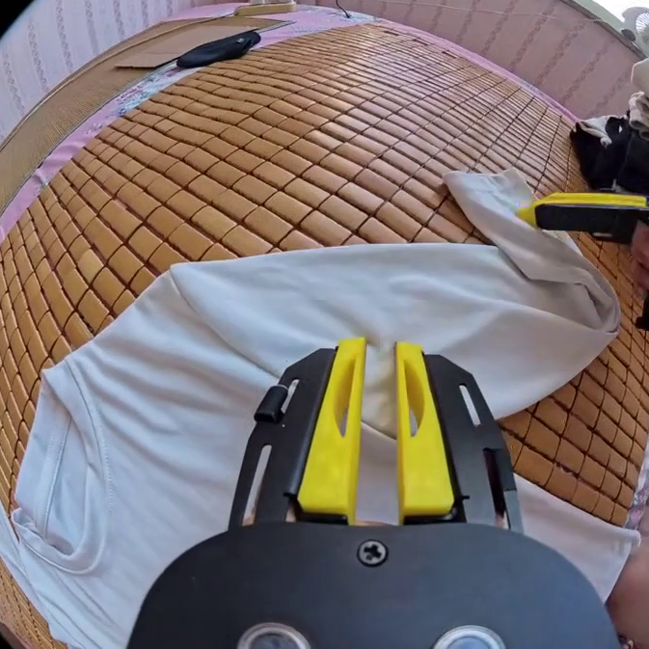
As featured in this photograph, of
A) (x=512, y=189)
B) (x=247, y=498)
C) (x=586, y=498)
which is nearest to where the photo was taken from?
(x=247, y=498)

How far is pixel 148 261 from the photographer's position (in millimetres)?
206

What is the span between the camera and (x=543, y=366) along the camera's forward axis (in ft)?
0.578

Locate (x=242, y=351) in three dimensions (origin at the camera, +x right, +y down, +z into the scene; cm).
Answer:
(-5.2, 1.6, 17.1)

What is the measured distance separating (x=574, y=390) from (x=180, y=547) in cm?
34.0

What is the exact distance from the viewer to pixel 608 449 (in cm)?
14.7

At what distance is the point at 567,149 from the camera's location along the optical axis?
1.017 feet

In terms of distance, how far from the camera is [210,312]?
0.580ft

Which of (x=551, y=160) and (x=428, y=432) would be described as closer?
(x=428, y=432)

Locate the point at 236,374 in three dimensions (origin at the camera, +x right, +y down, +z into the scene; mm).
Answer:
(-56, 30, 167)

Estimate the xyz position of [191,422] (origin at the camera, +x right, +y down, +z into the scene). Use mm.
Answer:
(-89, 61, 163)

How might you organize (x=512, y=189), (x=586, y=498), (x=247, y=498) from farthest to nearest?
(x=512, y=189)
(x=586, y=498)
(x=247, y=498)

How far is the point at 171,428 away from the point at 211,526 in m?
0.068

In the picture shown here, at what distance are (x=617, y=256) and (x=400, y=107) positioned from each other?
0.370 m

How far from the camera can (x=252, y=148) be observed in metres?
0.252

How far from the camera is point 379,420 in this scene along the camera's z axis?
0.159 m

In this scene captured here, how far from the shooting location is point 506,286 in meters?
0.197

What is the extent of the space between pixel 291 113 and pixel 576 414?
439 millimetres

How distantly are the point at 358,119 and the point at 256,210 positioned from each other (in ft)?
0.600

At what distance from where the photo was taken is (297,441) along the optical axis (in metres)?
0.077

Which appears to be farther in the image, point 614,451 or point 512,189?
point 512,189

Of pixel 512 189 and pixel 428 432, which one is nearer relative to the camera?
pixel 428 432

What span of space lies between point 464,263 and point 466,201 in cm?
7.4
